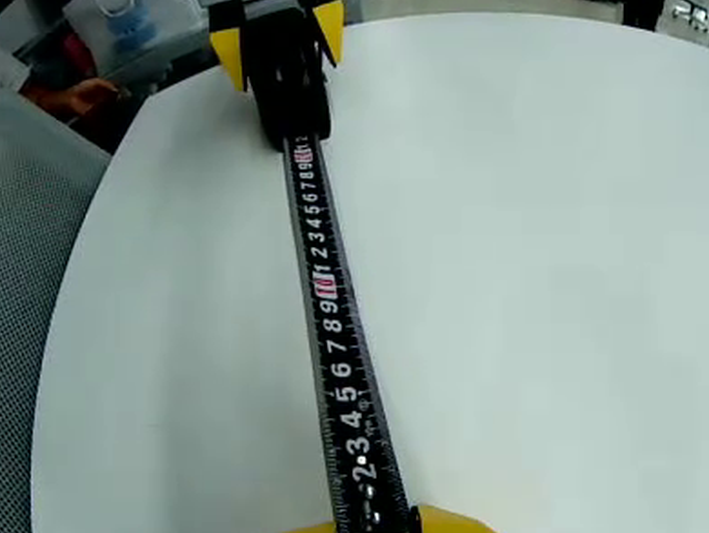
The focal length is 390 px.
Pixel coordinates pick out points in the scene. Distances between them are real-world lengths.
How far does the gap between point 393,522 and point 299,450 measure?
0.048 meters

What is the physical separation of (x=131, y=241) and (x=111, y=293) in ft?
0.136

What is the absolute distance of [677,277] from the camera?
0.146 meters

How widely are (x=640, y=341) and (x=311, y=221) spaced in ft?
0.534

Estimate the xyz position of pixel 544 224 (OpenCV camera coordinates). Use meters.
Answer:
(0.094, -0.024, 0.176)

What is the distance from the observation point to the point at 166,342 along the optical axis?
0.175m

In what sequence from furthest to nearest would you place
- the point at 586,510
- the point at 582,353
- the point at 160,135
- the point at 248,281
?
1. the point at 160,135
2. the point at 248,281
3. the point at 582,353
4. the point at 586,510

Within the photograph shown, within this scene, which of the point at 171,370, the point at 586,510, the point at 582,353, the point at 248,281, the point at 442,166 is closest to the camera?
the point at 586,510

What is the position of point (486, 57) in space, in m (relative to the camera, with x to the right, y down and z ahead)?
(0.113, -0.196, 0.300)

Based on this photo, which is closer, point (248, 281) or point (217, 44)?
point (248, 281)

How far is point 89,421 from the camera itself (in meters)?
0.157

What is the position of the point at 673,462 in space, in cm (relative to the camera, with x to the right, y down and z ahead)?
(12.8, 7.2, 9.8)

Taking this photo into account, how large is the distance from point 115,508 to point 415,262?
7.29 inches

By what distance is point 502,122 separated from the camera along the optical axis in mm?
232

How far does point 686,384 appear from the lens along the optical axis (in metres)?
0.115

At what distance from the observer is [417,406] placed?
0.445 ft

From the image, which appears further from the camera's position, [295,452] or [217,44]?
[217,44]

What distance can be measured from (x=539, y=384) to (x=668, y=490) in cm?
7.4

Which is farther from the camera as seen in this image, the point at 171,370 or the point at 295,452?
the point at 171,370

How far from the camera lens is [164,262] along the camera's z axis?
0.684 ft

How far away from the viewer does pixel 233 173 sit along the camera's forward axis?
0.244 meters

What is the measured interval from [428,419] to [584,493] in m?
0.068

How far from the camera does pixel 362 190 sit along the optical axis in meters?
0.210
